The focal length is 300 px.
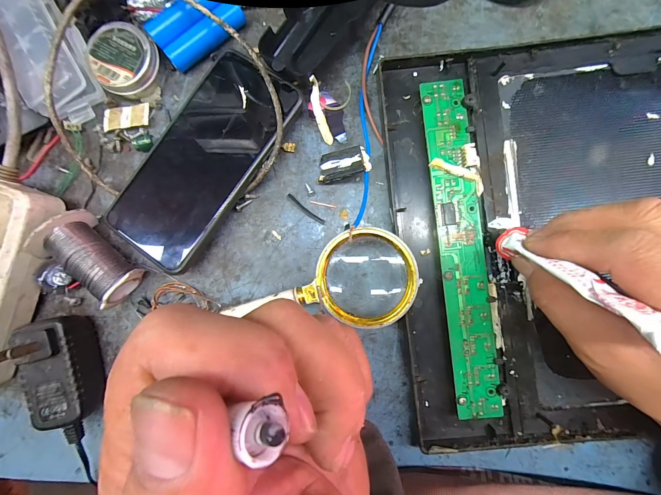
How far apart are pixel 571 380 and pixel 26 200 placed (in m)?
0.39

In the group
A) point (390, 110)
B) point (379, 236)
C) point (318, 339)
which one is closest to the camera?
point (318, 339)

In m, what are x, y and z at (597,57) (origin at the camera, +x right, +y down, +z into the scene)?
(0.196, -0.140, 0.218)

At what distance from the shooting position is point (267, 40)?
215mm

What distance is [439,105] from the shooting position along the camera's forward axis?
213 mm

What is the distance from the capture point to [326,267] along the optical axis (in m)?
0.21

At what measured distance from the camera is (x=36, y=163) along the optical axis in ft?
0.76

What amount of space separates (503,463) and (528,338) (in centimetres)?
9.4

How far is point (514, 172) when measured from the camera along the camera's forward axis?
21.9 cm

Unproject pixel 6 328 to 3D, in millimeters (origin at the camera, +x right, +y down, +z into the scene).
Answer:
(-224, 56, 205)

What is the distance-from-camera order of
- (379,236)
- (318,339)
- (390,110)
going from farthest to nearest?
(390,110), (379,236), (318,339)

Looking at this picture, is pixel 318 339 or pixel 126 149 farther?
pixel 126 149

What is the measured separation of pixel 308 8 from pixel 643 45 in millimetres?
248

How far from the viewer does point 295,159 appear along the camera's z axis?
0.760 ft

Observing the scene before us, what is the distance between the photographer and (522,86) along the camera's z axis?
8.74 inches

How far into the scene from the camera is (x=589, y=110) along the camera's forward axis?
221mm

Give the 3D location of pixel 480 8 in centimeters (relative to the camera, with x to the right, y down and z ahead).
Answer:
(11.7, -18.7, 23.2)

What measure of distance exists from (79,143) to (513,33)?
0.35m

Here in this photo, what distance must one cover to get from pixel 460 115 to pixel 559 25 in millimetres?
116

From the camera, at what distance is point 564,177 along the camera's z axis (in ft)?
0.72

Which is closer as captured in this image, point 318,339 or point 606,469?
point 318,339

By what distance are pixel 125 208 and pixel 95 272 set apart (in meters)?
0.05

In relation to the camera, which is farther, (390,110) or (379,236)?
(390,110)
